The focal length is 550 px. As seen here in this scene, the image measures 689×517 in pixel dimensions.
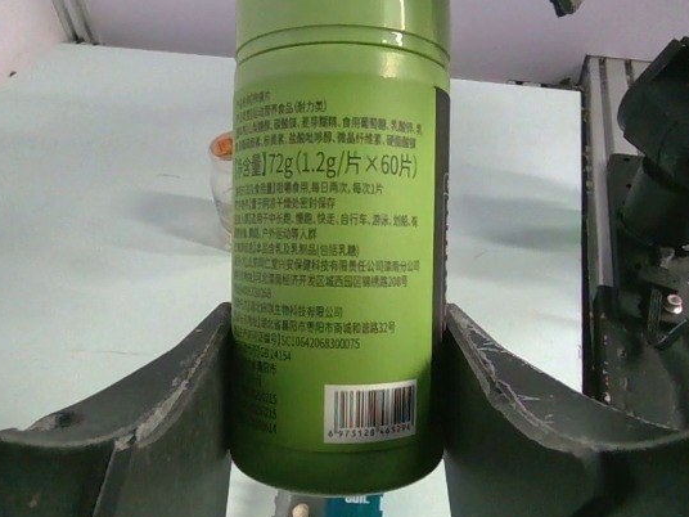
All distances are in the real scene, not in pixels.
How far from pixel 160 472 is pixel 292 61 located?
0.075 meters

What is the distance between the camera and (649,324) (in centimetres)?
38.2

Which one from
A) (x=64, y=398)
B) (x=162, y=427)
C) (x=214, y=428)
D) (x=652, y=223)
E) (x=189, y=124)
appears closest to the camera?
(x=162, y=427)

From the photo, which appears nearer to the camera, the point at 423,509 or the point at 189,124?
the point at 423,509

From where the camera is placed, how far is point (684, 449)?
4.0 centimetres

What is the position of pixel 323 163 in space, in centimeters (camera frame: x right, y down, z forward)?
(-0.4, -1.8, 10.5)

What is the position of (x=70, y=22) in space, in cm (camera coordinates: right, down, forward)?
(-40.9, -35.2, 81.8)

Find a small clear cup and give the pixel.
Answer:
(221, 183)

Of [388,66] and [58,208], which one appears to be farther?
[58,208]

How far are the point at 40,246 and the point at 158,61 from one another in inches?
13.55

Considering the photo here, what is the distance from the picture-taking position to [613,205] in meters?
0.469

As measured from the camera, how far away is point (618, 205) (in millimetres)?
467

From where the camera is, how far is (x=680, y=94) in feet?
1.151

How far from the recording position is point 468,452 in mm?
101

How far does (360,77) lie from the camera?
0.104 meters

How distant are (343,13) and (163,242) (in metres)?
0.408

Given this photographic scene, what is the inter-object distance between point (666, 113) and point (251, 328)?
13.80 inches

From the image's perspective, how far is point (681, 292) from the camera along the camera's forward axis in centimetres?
39.9
